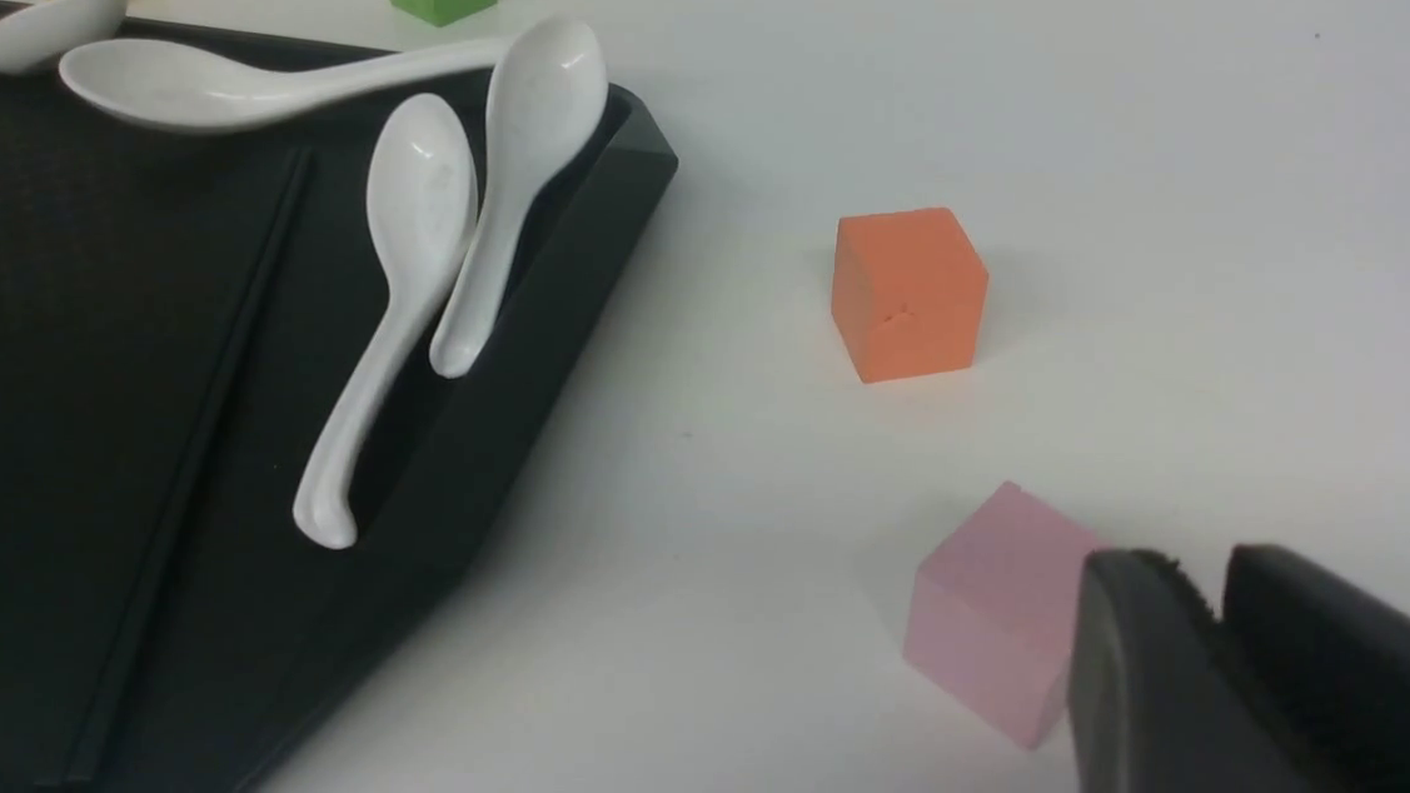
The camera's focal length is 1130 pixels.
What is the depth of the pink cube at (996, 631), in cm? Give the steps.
Real size ≈ 4.5 cm
Edge pixels: (956, 697), (1067, 517)
Size in pixels = sqrt((1067 - 956)^2 + (697 - 517)^2) = 211 px
Distance from the camera = focal length * real size / size in pixels = 1130 * 4.5 / 211 = 24.1 cm
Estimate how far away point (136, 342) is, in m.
0.32
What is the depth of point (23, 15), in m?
0.41
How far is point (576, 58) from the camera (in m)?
0.39
